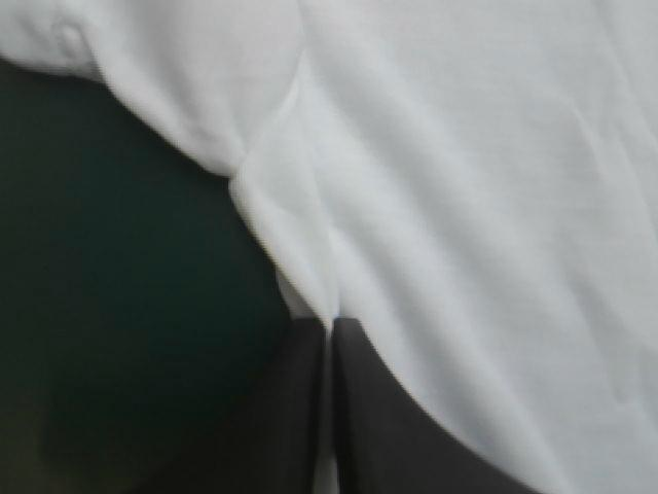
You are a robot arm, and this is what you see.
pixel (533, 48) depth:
14.1 cm
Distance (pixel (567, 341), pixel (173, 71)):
11.8 cm
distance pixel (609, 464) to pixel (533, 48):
11.0 cm
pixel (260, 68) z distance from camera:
12.4 cm
